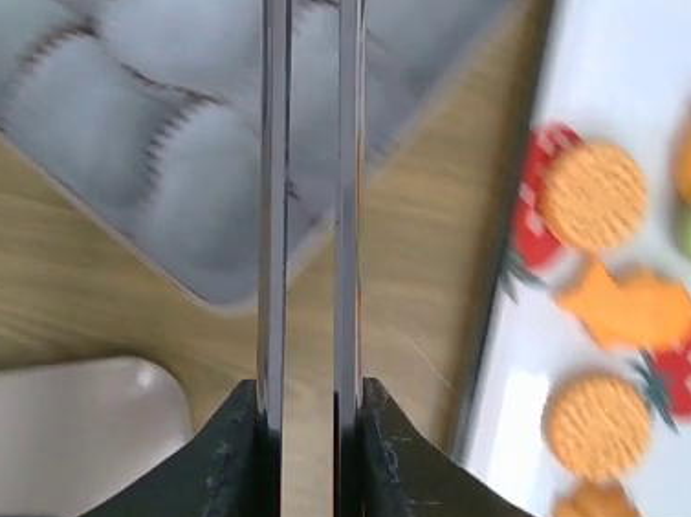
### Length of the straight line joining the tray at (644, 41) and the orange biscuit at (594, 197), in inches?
roughly 3.0 in

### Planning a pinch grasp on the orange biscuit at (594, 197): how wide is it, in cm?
roughly 4.8 cm

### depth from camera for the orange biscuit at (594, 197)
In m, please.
roughly 0.315 m

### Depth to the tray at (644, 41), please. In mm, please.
roughly 321 mm

